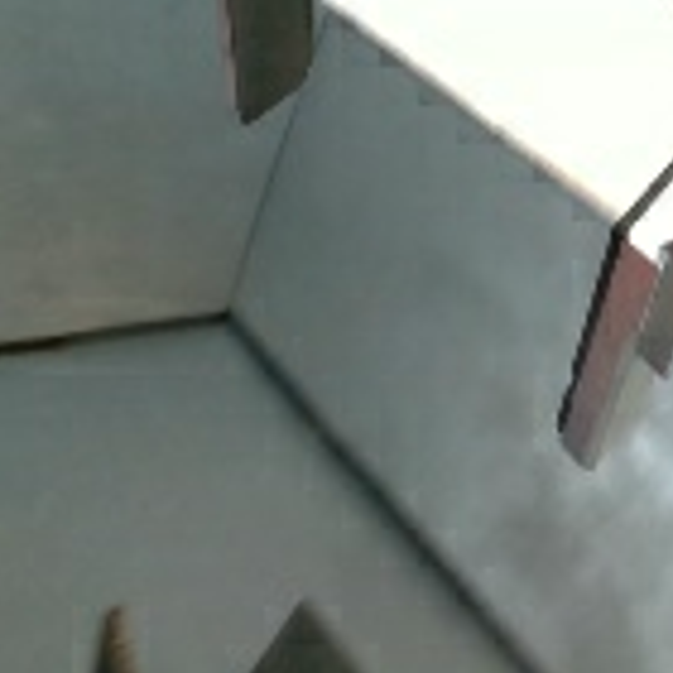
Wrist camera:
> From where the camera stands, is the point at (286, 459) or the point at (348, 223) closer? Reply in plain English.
Comparing the point at (286, 459) and the point at (348, 223), the smaller distance from the camera belongs to the point at (286, 459).
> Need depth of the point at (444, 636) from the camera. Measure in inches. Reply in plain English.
The point at (444, 636) has a depth from the camera of 15.3 inches.
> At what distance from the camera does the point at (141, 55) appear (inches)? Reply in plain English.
The photo places the point at (141, 55) at a depth of 19.5 inches.
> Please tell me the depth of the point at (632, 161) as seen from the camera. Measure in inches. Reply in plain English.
The camera sees the point at (632, 161) at a depth of 22.1 inches.
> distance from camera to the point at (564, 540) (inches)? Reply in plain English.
In camera coordinates, the point at (564, 540) has a depth of 15.9 inches.
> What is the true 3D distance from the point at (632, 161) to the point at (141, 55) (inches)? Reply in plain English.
The real-world distance between the point at (632, 161) and the point at (141, 55) is approximately 14.0 inches.
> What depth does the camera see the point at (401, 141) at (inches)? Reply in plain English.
The point at (401, 141) is at a depth of 21.5 inches.
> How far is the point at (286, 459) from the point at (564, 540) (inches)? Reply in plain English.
Going straight from the point at (286, 459) to the point at (564, 540) covers 6.4 inches.
